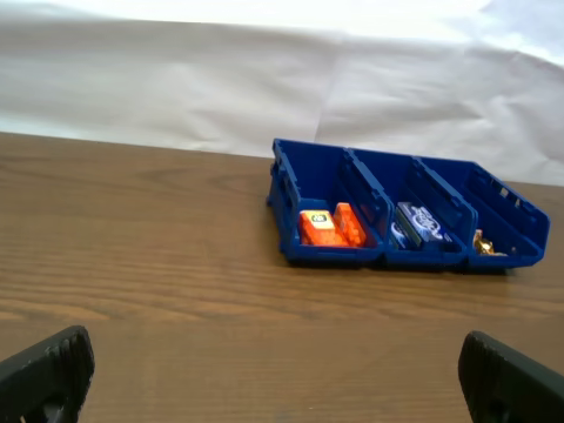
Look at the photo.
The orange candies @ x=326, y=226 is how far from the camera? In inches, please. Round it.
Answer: Estimated at 17 in.
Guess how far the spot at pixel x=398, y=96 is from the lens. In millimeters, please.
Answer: I'd say 610 mm.
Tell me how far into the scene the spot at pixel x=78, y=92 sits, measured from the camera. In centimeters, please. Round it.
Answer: Estimated at 53 cm.
